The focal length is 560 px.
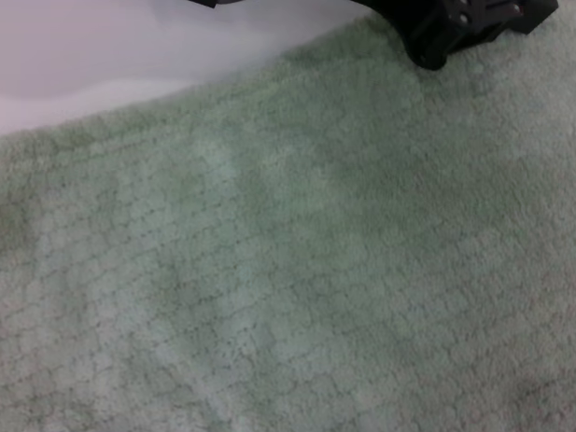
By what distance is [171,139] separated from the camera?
0.250 metres

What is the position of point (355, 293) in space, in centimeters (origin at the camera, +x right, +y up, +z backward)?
(2.6, -3.0, -22.0)

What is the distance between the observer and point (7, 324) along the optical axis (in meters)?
0.222

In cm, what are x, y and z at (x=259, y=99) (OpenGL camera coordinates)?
(-1.3, 5.3, -25.7)

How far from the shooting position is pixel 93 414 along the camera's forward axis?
0.207 meters

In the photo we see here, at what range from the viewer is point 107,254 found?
0.230m

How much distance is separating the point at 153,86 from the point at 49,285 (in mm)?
102

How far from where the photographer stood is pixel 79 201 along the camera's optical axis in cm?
23.9

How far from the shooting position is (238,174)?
24.2 cm

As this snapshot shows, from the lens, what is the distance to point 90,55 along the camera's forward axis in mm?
276

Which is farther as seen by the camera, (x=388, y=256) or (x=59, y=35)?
(x=59, y=35)

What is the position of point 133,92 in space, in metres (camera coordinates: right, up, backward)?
(-0.072, 0.058, -0.266)

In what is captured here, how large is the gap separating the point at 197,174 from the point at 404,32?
11.0 centimetres

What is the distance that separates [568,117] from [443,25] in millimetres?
71

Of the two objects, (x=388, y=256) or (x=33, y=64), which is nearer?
(x=388, y=256)

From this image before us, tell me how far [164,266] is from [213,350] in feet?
0.129

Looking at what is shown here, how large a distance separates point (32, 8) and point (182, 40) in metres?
0.080

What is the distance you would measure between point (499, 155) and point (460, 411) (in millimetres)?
107

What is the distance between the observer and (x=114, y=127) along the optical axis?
25.2 cm

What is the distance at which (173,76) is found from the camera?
269 millimetres
